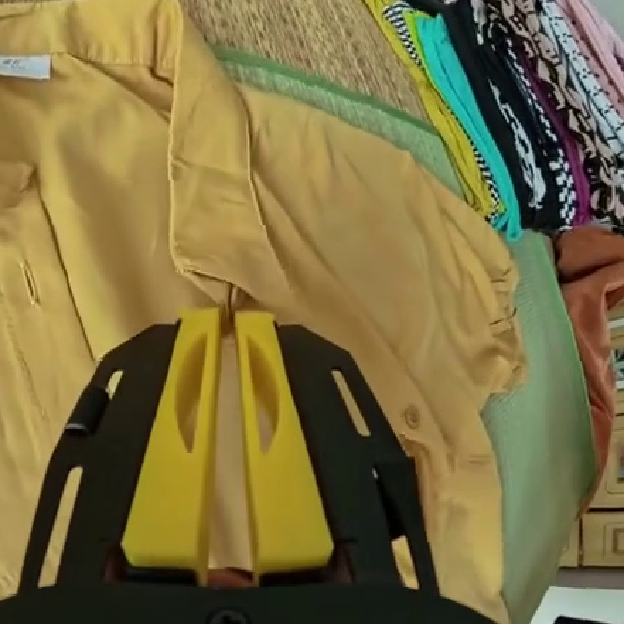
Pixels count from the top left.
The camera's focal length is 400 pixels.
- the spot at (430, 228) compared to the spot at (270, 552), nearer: the spot at (270, 552)
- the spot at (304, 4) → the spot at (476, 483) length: 512 millimeters
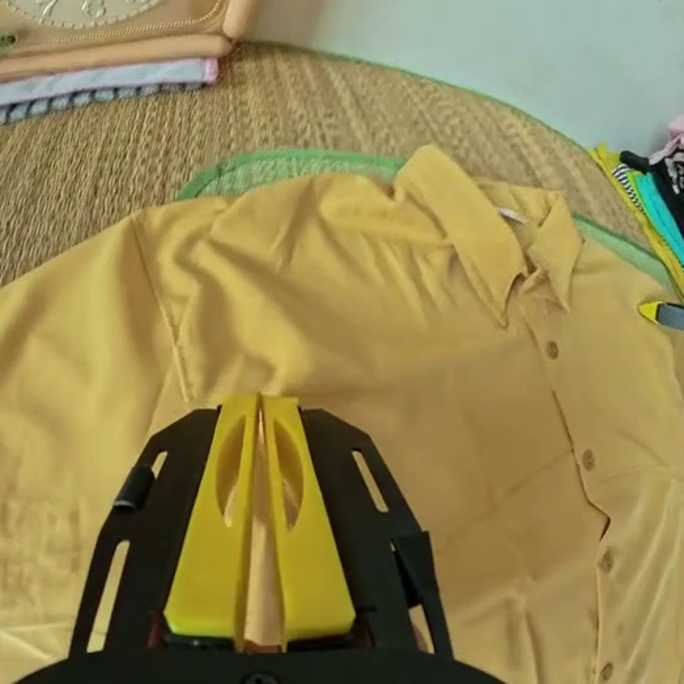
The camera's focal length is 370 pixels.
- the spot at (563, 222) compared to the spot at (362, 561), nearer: the spot at (362, 561)
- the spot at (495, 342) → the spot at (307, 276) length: 156 millimeters
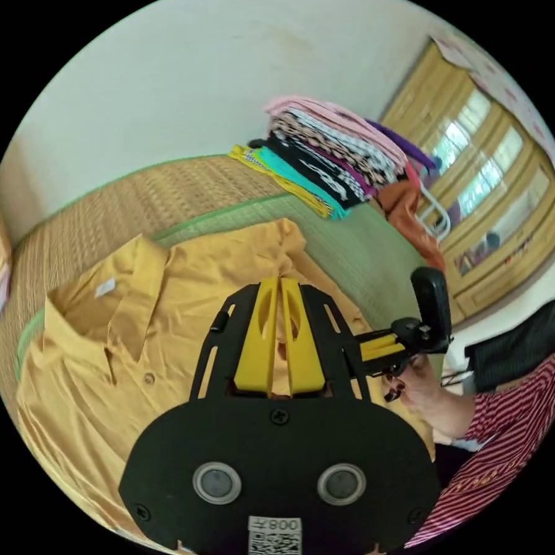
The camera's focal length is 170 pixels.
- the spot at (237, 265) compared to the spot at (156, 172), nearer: the spot at (237, 265)
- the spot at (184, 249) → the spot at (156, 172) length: 323 millimeters
